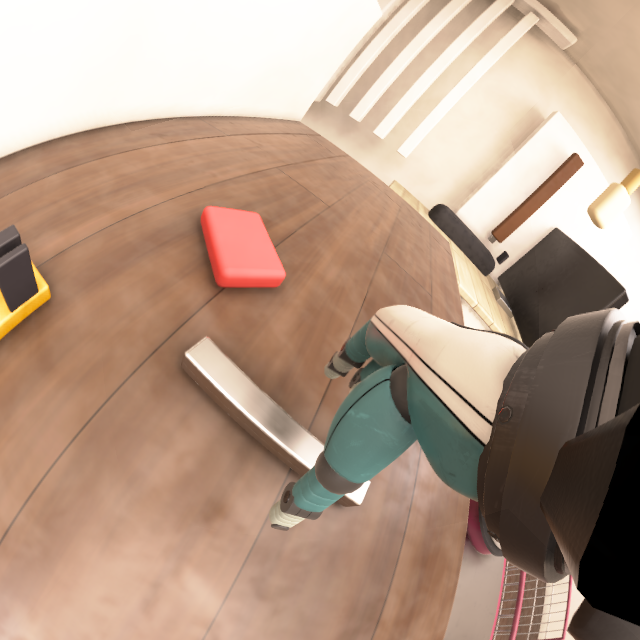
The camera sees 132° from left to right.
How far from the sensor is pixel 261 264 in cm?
27.4

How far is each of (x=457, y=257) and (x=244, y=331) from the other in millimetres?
1498

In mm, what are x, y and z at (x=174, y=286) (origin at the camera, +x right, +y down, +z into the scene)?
(-134, -31, 231)

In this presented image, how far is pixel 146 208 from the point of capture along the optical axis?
25.9 centimetres

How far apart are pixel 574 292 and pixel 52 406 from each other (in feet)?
5.857

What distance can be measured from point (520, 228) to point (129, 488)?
2.244 m

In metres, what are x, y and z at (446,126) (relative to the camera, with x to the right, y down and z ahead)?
(0.924, -1.413, 1.545)

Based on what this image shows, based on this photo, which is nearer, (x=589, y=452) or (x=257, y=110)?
(x=589, y=452)

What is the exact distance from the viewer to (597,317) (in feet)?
0.117

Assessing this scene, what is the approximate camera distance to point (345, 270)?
0.411 meters

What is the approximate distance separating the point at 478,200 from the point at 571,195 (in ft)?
2.479

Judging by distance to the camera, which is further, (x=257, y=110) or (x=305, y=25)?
(x=257, y=110)

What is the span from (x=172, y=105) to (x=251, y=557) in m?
0.684

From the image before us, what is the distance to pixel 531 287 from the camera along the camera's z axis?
1.397 m

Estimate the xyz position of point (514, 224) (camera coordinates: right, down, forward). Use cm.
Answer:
(129.1, -63.4, 146.1)

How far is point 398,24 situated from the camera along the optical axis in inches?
38.72

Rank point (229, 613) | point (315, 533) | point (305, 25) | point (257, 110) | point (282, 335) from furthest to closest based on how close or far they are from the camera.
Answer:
point (257, 110) → point (305, 25) → point (282, 335) → point (315, 533) → point (229, 613)

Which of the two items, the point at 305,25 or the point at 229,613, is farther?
the point at 305,25

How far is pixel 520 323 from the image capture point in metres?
1.328

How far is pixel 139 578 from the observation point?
90 millimetres

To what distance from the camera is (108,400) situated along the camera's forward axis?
0.484 ft

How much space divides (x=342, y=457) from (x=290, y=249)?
0.311 meters

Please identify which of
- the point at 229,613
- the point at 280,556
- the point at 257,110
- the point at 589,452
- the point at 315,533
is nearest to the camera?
the point at 589,452
